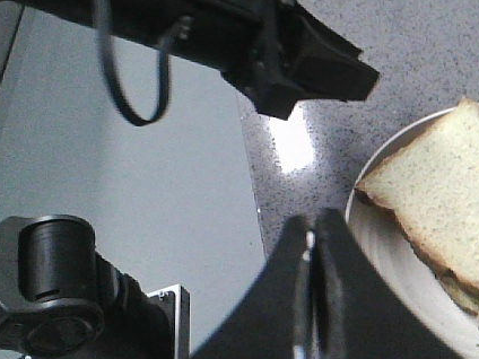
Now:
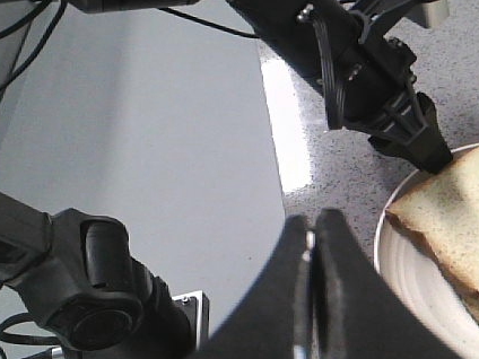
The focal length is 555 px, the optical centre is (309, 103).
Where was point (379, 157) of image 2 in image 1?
[351, 131]
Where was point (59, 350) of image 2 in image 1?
[29, 358]
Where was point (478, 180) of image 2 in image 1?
[450, 147]
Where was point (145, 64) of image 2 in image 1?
[135, 52]
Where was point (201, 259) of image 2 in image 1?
[204, 243]
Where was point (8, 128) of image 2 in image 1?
[4, 127]
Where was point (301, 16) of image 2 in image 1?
moved
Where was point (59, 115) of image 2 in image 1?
[53, 110]
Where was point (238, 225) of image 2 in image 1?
[239, 207]
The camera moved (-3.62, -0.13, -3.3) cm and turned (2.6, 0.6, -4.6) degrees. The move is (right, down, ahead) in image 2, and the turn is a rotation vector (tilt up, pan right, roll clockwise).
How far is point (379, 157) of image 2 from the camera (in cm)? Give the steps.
In image 1: (351, 131)
Lens distortion: small
Corrected for the turn = (351, 131) rotated by (-2.6, -0.6, 4.6) degrees = (342, 159)
Disparity in x = 342 − 379 = -37 px
Pixels from centre = 342 − 309 = 33 px
Depth = (focal length × move right − pixels from centre × move ahead) ÷ disparity = (555 × (-3.62) − 33 × (-3.3)) ÷ (-37) = (-2009.1 − (-108.9)) ÷ (-37) = -1900.2 ÷ (-37) = 51.4 cm
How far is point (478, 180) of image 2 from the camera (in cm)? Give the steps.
In image 1: (450, 147)
Lens distortion: small
Corrected for the turn = (450, 147) rotated by (-2.6, -0.6, 4.6) degrees = (440, 183)
Disparity in x = 440 − 478 = -38 px
Pixels from centre = 440 − 309 = 131 px
Depth = (focal length × move right − pixels from centre × move ahead) ÷ disparity = (555 × (-3.62) − 131 × (-3.3)) ÷ (-38) = (-2009.1 − (-432.3)) ÷ (-38) = -1576.8 ÷ (-38) = 41.5 cm
